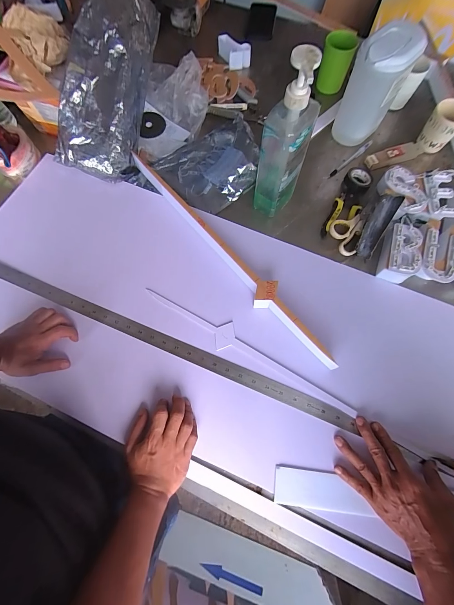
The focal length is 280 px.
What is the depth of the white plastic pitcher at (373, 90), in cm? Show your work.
Endpoints: (409, 20), (336, 141)
Actual size: about 30.6 cm
Size in pixels = sqrt((409 - 336)^2 + (141 - 20)^2) = 141 px
Depth = focal length * actual size / size in pixels = 280 * 30.6 / 141 = 60.8 cm
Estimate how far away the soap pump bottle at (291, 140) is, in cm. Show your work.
Endpoints: (314, 45), (261, 212)
Actual size: about 30.8 cm
Size in pixels = sqrt((314 - 261)^2 + (212 - 45)^2) = 175 px
Depth = focal length * actual size / size in pixels = 280 * 30.8 / 175 = 49.3 cm
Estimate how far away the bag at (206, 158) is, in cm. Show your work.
Endpoints: (164, 181), (251, 129)
Actual size: about 22.5 cm
Size in pixels = sqrt((251 - 164)^2 + (181 - 129)^2) = 101 px
Depth = focal length * actual size / size in pixels = 280 * 22.5 / 101 = 62.4 cm
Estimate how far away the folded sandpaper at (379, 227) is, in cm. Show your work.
Endpoints: (393, 195), (357, 256)
Actual size: about 14.5 cm
Size in pixels = sqrt((393 - 357)^2 + (256 - 195)^2) = 71 px
Depth = focal length * actual size / size in pixels = 280 * 14.5 / 71 = 57.2 cm
